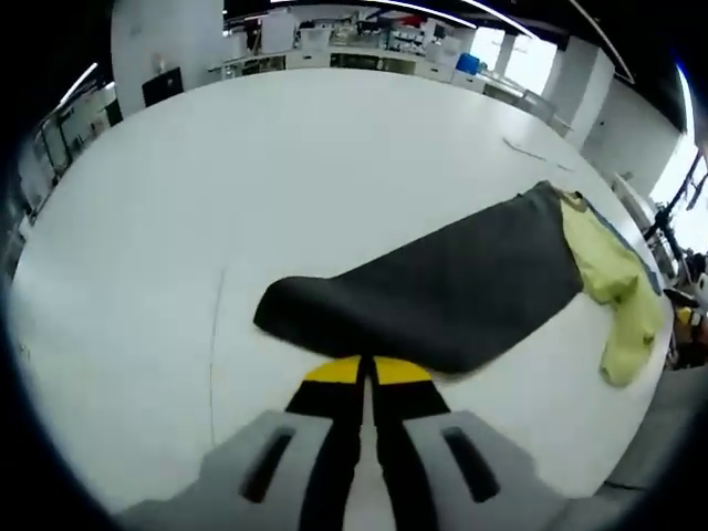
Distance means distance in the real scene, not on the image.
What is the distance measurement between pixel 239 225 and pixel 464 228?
19.9 centimetres

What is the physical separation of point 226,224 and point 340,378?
0.16 m

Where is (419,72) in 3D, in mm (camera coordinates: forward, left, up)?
(1626, -521, 1750)

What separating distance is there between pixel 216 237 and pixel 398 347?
165 mm

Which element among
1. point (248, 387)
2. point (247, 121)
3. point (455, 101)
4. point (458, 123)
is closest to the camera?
point (248, 387)

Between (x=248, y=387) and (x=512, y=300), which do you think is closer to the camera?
(x=248, y=387)

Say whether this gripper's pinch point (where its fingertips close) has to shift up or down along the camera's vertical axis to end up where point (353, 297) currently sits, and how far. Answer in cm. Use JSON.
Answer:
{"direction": "up", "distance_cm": 2.8}

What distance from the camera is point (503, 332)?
143 mm

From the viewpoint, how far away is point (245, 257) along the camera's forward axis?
0.16m

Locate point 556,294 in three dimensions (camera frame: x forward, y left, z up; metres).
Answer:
(0.168, -0.188, -0.035)

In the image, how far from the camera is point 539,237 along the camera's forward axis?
0.687ft

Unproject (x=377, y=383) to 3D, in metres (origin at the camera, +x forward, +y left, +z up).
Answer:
(0.091, -0.006, -0.054)

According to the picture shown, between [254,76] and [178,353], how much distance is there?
0.91 m

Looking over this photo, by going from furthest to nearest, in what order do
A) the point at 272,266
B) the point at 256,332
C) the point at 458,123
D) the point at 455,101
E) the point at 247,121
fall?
the point at 455,101, the point at 458,123, the point at 247,121, the point at 272,266, the point at 256,332

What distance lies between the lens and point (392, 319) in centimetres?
13.4

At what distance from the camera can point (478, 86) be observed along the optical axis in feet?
5.59

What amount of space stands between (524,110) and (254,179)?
2975 millimetres

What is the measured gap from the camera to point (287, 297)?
0.13 meters

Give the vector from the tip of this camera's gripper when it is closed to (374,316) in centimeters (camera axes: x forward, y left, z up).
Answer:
(0.6, -0.8, 1.7)

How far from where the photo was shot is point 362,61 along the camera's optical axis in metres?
2.18

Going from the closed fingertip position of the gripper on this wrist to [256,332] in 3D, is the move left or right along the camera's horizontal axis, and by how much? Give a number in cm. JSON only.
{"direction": "left", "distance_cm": 6.5}

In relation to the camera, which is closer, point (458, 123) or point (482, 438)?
point (482, 438)

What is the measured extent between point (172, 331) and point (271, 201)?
141 millimetres

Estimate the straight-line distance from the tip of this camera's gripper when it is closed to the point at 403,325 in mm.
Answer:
29

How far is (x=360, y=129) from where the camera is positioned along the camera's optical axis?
0.30m

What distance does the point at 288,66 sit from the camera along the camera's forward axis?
4.639 feet

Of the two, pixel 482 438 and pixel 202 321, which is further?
pixel 202 321
